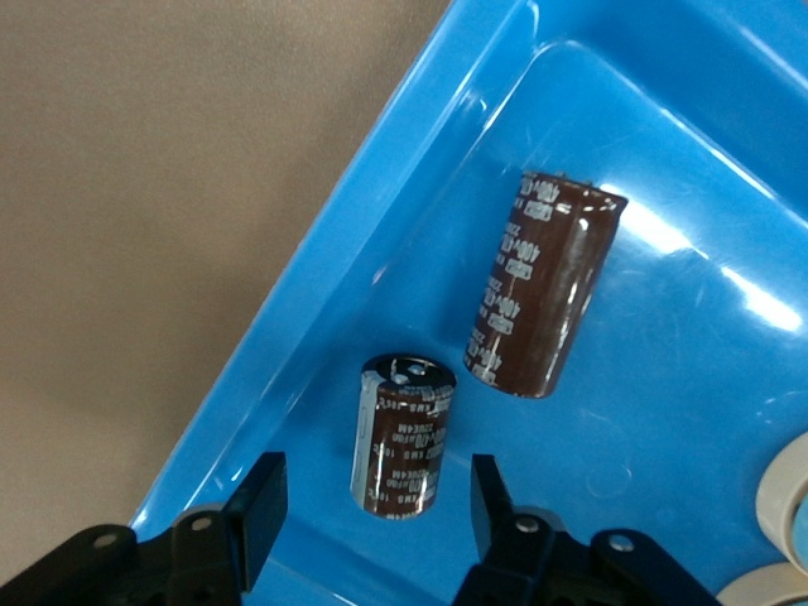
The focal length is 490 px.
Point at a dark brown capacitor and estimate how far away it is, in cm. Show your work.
Pixel: (562, 226)
Endpoints: (502, 389), (577, 183)
Size in pixels = √((577 - 502)² + (389 - 183)²) = 219 px
Physical size ≈ 6.1 cm
Distance = focal length · physical size / size in pixels = 490 · 6.1 / 219 = 13.6 cm
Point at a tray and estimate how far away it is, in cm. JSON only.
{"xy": [665, 101], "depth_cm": 14.2}
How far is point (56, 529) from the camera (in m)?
0.200
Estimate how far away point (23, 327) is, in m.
0.174
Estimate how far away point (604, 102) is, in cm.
14.3
